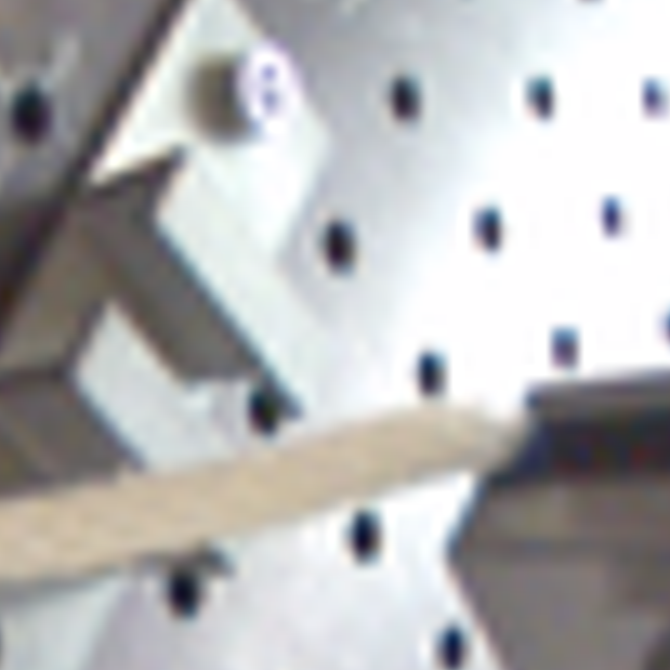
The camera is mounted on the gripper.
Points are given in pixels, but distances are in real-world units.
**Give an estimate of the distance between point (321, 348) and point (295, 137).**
3.9 centimeters.

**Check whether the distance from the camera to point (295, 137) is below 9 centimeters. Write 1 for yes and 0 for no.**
0

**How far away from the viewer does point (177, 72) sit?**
19.5 centimeters.

